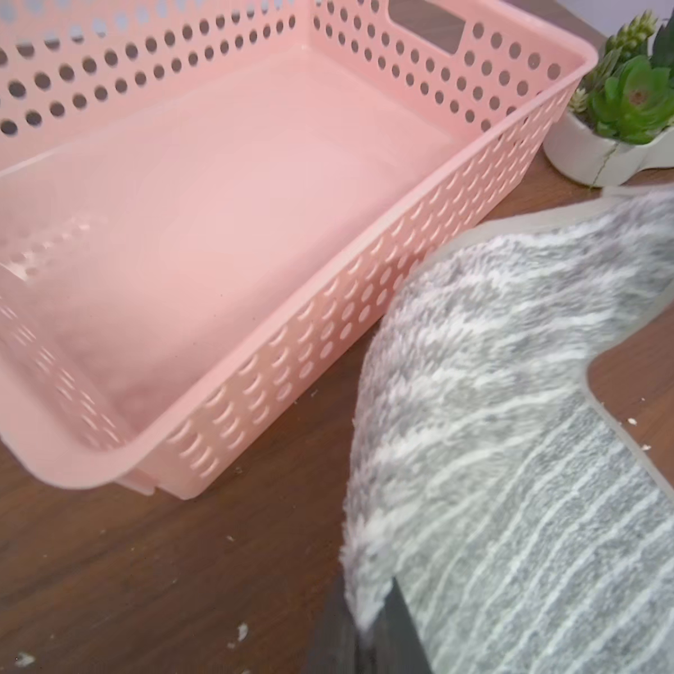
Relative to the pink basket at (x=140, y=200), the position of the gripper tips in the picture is lower.
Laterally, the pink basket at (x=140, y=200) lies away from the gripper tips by 14.0 cm left.
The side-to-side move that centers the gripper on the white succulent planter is 16.0 cm right.
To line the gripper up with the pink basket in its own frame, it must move 5.8 cm up.
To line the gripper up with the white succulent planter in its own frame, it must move 8.6 cm up.
